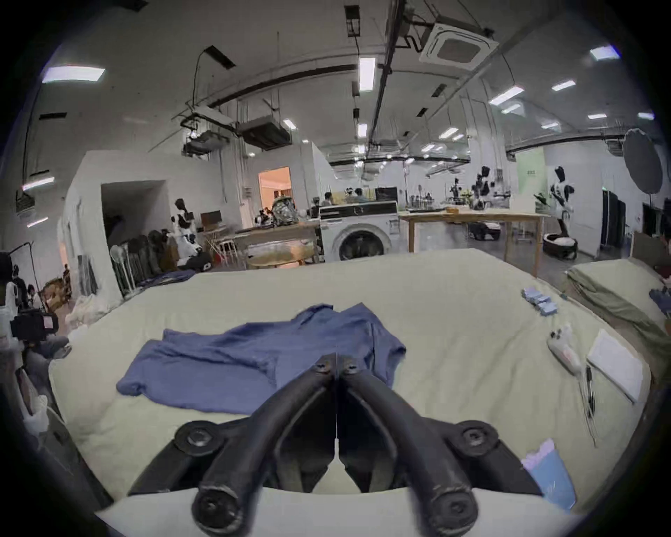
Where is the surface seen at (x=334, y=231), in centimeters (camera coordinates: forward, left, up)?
(148.6, 0.4, 27.7)

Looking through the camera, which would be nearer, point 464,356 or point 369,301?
point 464,356

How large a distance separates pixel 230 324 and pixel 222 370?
0.21 meters

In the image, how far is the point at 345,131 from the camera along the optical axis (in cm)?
759.3

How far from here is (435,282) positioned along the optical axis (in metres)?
0.65

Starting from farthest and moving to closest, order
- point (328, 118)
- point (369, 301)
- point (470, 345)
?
point (328, 118), point (369, 301), point (470, 345)

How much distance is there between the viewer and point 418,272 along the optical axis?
0.76 m

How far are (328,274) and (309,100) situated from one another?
819.3 cm

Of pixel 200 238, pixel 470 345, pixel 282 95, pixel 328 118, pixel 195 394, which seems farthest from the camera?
pixel 328 118

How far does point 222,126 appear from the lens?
401.5 centimetres

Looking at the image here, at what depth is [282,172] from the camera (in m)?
6.06

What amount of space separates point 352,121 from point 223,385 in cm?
978.9

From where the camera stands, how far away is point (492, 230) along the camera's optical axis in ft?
10.51

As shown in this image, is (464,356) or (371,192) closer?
(464,356)

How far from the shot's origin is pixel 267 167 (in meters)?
5.90

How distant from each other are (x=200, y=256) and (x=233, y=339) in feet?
12.48

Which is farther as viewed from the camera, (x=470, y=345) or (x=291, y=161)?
(x=291, y=161)

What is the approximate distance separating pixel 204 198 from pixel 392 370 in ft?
21.54

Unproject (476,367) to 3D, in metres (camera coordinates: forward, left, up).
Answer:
(0.277, -0.261, -0.183)

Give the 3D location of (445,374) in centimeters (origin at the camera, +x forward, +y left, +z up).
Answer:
(28.7, -19.6, -18.8)

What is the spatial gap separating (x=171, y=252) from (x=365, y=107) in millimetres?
8893

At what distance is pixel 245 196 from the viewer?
5878 mm

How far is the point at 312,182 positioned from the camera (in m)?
6.02
